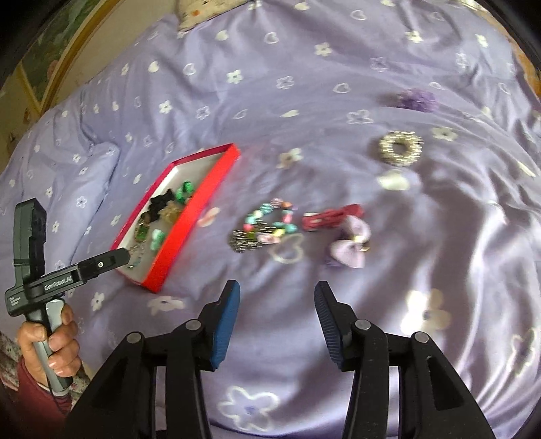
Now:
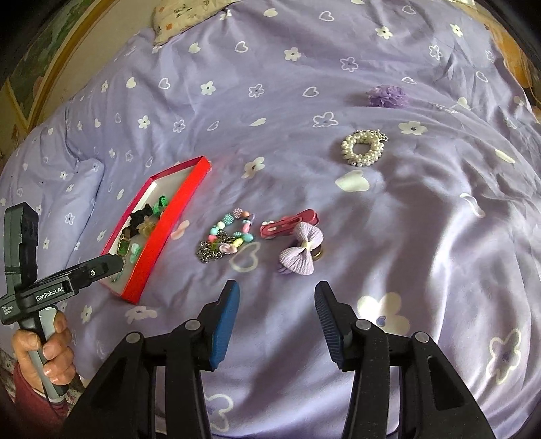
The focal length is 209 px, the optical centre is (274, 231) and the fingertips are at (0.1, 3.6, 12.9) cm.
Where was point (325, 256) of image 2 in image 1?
[370, 251]
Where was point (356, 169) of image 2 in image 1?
[395, 168]
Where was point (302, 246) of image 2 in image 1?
[351, 240]
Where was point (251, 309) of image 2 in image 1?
[298, 302]
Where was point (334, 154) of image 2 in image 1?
[372, 152]
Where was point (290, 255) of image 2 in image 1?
[339, 248]
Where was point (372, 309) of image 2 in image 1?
[419, 303]
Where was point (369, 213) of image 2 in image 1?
[411, 212]
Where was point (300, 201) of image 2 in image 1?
[342, 195]
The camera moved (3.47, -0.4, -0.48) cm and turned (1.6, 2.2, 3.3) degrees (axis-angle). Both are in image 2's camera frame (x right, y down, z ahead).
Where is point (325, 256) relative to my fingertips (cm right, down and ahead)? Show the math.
Same point in image 1: (370, 251)
Lens distortion: too large to triangulate
Depth: about 17.1 cm
Right of the camera = (x - centre x) * depth / focal length = (325 - 274) * 17.1 / 209 = 4.2 cm
Down from the camera = (y - centre y) * depth / focal length = (256 - 231) * 17.1 / 209 = 2.0 cm
Offset = (right, down, depth) - fingertips = (4.2, 2.0, 17.1) - (0.1, 3.6, 12.9) = (4.1, -1.6, 4.2) cm
Between the fingers? no
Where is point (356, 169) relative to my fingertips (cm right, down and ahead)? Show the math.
Same point in image 1: (395, 168)
Lens distortion: too large to triangulate
Depth: about 22.1 cm
Right of the camera: about 9.5 cm
Down from the camera: about -7.3 cm
Offset = (right, down, depth) - fingertips = (9.5, -7.3, 22.1) - (0.1, 3.6, 12.9) = (9.4, -10.9, 9.2) cm
Between the fingers? no
